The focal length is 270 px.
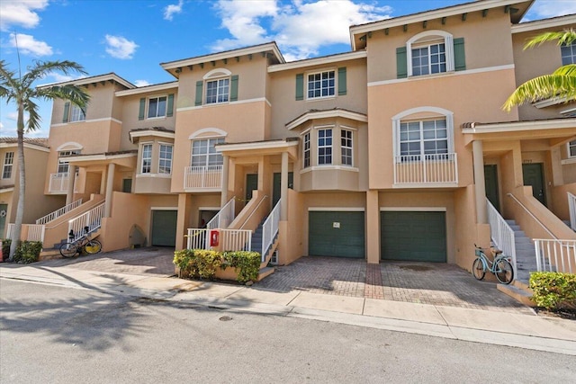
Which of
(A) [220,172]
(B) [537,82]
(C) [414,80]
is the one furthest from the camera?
(A) [220,172]

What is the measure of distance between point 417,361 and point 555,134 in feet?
33.3

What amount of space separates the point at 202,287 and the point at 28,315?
3952 mm

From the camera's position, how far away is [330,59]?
13977 millimetres

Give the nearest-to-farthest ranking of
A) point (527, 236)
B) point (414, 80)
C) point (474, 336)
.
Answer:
1. point (474, 336)
2. point (527, 236)
3. point (414, 80)

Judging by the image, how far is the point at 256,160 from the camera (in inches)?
541

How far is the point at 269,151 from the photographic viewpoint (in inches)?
498

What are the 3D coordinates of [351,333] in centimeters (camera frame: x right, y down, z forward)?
(124, 277, 538)

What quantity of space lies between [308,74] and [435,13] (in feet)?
20.2

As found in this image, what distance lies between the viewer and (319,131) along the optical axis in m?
12.9

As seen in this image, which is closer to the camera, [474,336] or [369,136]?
[474,336]

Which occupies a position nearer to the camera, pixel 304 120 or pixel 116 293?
pixel 116 293

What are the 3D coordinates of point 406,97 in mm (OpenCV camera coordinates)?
(5267, -4206, 12227)

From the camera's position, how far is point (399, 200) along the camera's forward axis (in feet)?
43.6

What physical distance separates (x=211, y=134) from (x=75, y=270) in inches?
344

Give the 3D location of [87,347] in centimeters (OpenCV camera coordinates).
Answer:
(-336, 261, 461)

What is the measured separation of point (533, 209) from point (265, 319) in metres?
9.91

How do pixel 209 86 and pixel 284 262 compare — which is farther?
pixel 209 86

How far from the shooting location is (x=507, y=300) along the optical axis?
7.23m

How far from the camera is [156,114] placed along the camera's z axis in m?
18.1

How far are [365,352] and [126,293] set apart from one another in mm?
6801

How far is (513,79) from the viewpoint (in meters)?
11.0

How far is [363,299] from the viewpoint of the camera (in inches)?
291
